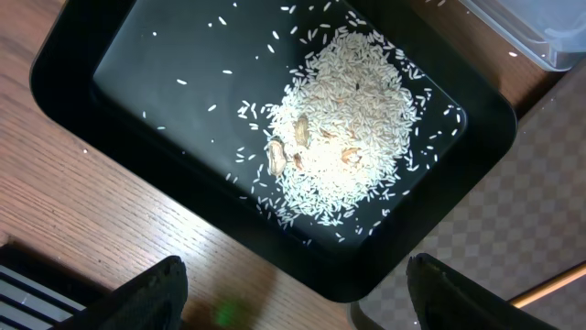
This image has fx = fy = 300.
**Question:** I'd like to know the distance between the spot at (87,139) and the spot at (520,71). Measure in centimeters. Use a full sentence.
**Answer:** The distance from the spot at (87,139) to the spot at (520,71) is 31 centimeters.

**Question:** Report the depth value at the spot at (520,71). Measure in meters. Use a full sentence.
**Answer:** The depth of the spot at (520,71) is 0.22 meters.

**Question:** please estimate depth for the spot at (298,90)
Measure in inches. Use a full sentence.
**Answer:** Along the camera's viewing axis, the spot at (298,90) is 9 inches out.

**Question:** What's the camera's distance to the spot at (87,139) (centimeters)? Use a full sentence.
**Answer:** In camera coordinates, the spot at (87,139) has a depth of 19 centimeters.

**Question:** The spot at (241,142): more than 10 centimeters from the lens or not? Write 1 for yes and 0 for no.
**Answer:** 1

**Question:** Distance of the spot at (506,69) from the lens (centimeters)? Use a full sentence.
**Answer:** The range from the camera to the spot at (506,69) is 22 centimeters.

